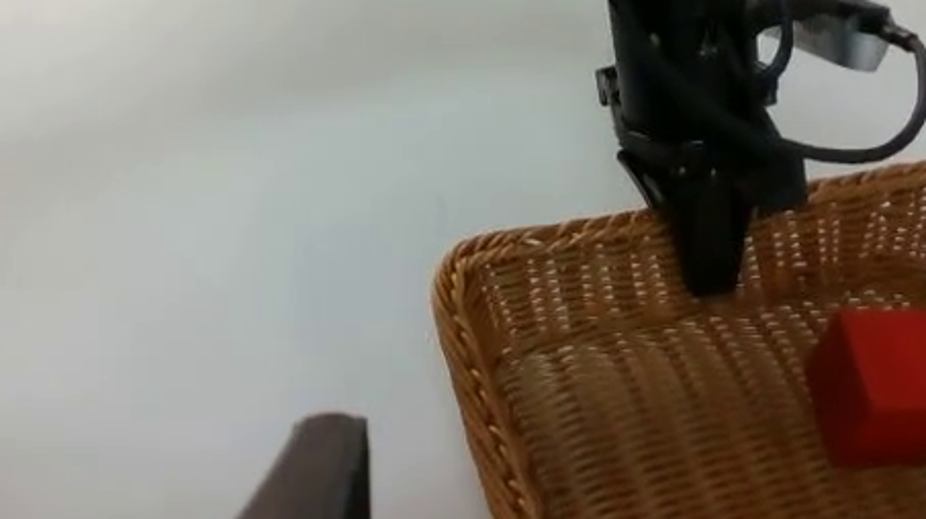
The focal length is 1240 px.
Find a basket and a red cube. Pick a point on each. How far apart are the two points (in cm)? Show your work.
Basket: at (659, 479), depth ≈ 55.6 cm
Red cube: at (896, 393), depth ≈ 53.4 cm
Gap in the image plane ≈ 10.5 cm
Depth gap = 55.6 - 53.4 = 2.2 cm
Straight-line distance = √(gap in the image plane² + depth gap²) = √(10.5² + 2.2²) = 10.7 cm
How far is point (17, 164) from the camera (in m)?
0.648
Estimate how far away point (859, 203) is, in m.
0.620
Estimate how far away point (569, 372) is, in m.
0.589
